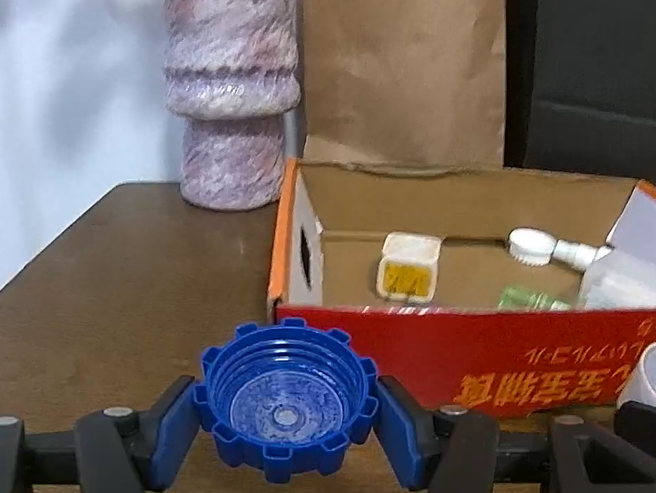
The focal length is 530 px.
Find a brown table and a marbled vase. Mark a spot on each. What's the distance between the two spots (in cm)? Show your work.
Brown table: pixel (93, 281), depth: about 39.7 cm
Marbled vase: pixel (229, 83), depth: about 46.2 cm
Offset in the image plane: about 20.4 cm
Depth offset = 46.2 - 39.7 = 6.5 cm
Distance = sqrt(offset in the image plane^2 + depth offset^2) = sqrt(20.4^2 + 6.5^2) = 21.4 cm
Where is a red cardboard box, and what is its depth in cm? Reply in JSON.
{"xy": [526, 352], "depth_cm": 23.4}
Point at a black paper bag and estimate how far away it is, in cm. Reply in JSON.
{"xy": [625, 54], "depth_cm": 41.4}
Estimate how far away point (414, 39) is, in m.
0.486
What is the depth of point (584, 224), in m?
0.449
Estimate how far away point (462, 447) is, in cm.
9.0
